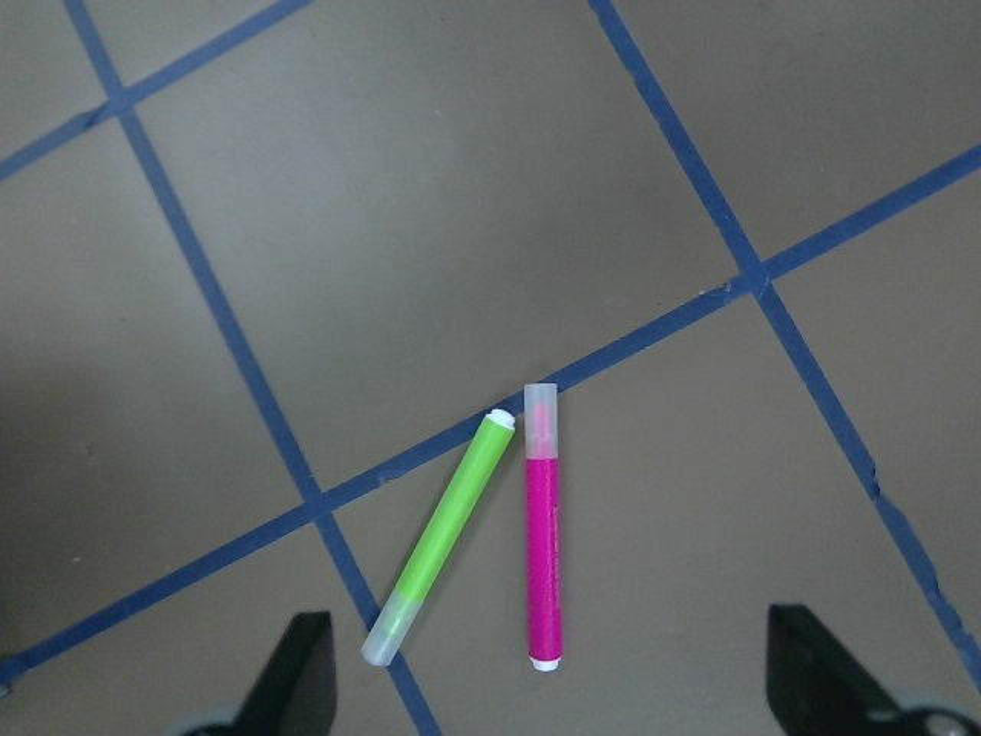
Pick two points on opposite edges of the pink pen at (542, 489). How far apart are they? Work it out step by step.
Real size ≈ 13.3 cm
Endpoints: (541, 383), (545, 670)
Size in the image = √((545 - 541)² + (670 - 383)²) = 287 px
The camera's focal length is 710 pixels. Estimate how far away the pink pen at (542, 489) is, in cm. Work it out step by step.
Depth = focal length × real size / size in the image = 710 × 13.3 / 287 = 32.9 cm
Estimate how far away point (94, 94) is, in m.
0.377
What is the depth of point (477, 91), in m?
0.355
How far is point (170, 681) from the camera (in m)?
0.358
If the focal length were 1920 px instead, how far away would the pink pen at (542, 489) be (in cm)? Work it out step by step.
Depth = focal length × real size / size in the image = 1920 × 13.3 / 287 = 89.0 cm
